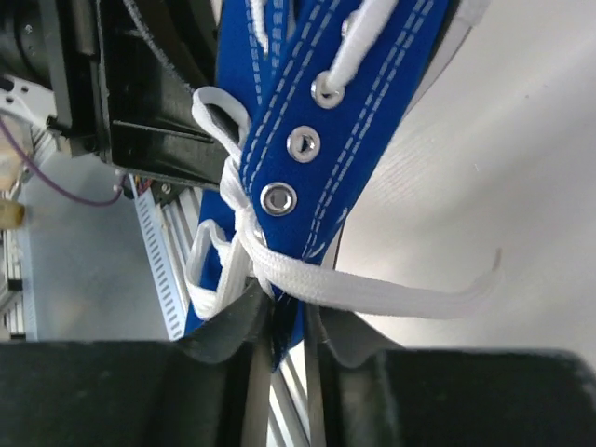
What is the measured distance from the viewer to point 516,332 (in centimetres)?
26.6

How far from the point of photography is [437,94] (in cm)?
33.4

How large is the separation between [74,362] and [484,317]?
0.30 meters

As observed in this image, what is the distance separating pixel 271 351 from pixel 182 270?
0.39 metres

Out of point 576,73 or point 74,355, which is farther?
point 576,73

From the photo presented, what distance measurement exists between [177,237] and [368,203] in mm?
279

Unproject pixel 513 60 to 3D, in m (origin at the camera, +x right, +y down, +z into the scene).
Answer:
(0.181, -0.139, 0.302)

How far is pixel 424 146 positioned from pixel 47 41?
11.20 inches

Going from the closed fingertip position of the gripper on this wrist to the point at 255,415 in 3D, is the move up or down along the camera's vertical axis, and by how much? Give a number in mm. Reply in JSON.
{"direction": "down", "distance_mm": 18}

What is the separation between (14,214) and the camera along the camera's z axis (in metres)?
0.79

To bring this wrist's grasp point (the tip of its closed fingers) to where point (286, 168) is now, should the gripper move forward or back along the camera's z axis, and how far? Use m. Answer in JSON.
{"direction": "back", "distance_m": 0.043}

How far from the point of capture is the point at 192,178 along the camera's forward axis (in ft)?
0.56

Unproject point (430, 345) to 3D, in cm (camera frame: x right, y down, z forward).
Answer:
(10.9, 9.7, 29.7)

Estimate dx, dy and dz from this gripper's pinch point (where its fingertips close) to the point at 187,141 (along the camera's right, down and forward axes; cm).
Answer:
(-4.7, -5.9, 1.7)

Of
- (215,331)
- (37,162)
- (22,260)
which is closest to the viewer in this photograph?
(215,331)

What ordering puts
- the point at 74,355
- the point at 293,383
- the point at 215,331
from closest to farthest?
the point at 74,355, the point at 215,331, the point at 293,383

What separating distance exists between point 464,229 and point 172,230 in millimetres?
376

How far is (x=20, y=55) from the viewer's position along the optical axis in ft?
0.60

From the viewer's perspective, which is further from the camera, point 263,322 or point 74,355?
point 263,322

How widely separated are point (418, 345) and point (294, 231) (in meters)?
0.24

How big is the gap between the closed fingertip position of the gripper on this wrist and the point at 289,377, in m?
0.26

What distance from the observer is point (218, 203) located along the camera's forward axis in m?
0.17

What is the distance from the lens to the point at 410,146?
340 millimetres

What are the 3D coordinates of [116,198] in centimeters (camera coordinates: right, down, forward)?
(-30.3, -4.6, 60.7)

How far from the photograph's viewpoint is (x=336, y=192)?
0.11m

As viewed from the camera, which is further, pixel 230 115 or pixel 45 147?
pixel 45 147

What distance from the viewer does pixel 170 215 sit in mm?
518
